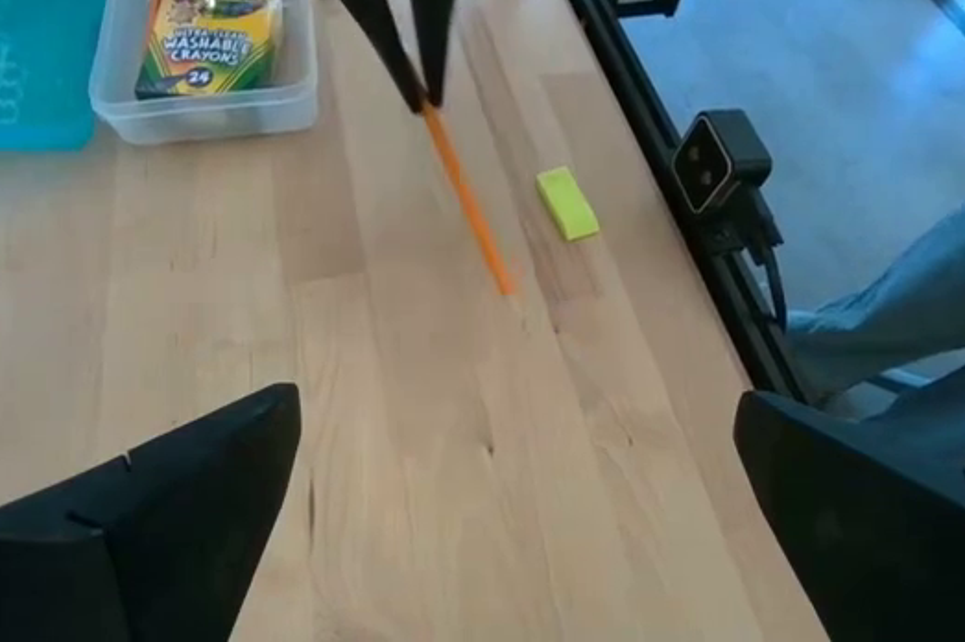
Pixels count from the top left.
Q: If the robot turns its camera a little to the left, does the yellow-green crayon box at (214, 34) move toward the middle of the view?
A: yes
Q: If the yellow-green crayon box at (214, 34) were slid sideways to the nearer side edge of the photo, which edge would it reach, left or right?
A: left
